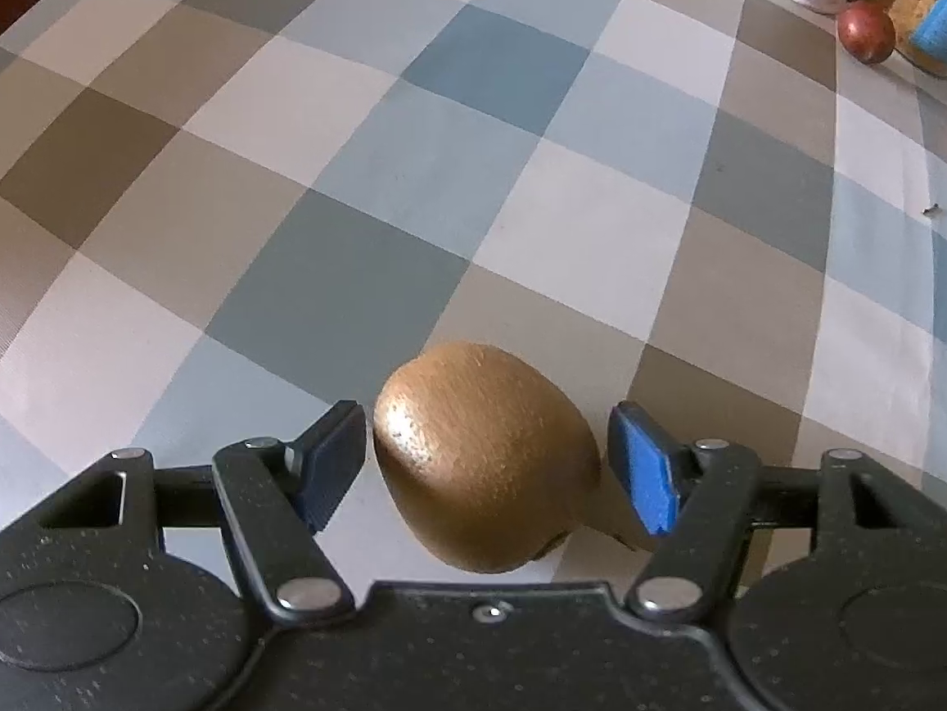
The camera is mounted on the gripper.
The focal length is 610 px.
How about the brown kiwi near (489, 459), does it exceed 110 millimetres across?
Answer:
no
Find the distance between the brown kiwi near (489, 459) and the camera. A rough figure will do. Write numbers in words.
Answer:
one hundred twenty-four millimetres
